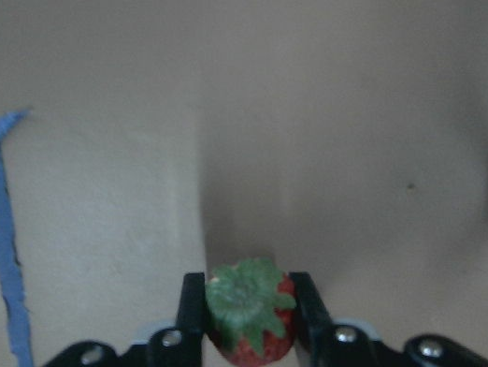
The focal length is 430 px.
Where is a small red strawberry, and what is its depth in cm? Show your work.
Location: (251, 296)
Opposite edges: (211, 316), (292, 309)
Apparent span = sqrt((292 - 211)^2 + (316 - 309)^2) = 81 px
Physical span: about 2.5 cm
Depth = focal length * physical span / apparent span = 430 * 2.5 / 81 = 13.3 cm
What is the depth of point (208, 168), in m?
0.155
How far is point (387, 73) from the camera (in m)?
0.145
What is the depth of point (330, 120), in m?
0.149
